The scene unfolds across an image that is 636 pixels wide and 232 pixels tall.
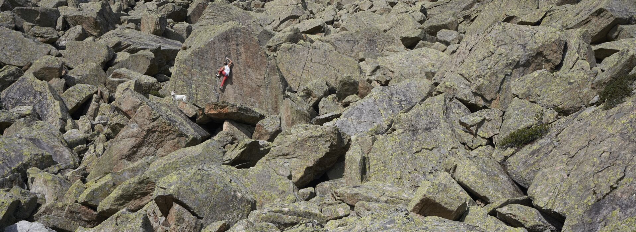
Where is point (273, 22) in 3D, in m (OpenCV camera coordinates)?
(-5.53, -11.61, 58.47)

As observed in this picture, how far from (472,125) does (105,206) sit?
16487mm

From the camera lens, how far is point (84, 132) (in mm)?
29078

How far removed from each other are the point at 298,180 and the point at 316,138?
2271 millimetres

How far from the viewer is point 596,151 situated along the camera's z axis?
651 inches

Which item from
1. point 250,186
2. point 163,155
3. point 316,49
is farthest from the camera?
point 316,49

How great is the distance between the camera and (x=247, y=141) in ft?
73.6

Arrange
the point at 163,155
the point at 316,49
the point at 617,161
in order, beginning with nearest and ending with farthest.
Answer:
1. the point at 617,161
2. the point at 163,155
3. the point at 316,49

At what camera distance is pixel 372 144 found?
22.4 m

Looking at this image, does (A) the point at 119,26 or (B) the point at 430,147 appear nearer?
(B) the point at 430,147

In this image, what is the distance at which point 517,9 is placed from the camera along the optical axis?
3875cm

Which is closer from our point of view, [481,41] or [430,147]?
[430,147]

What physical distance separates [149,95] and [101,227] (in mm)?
17267

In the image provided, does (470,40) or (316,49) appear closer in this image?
(470,40)

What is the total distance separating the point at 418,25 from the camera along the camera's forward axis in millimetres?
44688

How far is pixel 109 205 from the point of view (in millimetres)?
18266

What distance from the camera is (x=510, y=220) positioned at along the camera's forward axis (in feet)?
50.4

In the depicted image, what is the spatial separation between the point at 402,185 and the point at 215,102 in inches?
488

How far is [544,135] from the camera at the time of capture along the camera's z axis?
19781 millimetres

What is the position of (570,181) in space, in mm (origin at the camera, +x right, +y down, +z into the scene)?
(8516, 2203, 15953)

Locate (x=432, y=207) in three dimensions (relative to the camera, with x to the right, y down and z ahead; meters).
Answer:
(3.70, 2.96, 15.34)

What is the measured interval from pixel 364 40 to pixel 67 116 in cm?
2416

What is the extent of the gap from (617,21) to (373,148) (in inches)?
749
